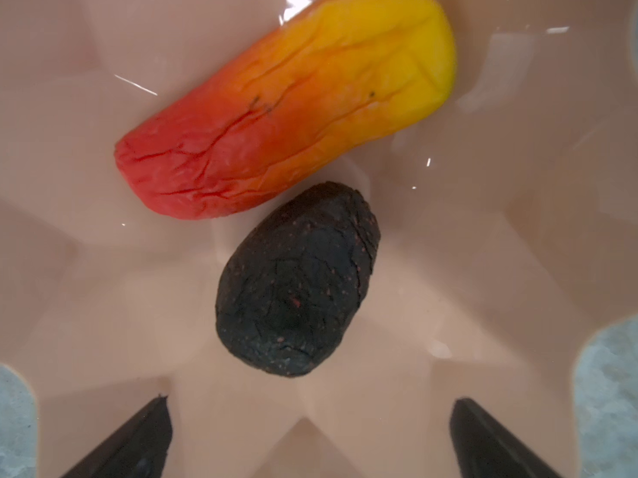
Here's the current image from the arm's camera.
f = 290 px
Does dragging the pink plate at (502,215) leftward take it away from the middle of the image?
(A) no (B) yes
A
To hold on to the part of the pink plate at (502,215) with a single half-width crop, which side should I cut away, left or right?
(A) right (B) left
B
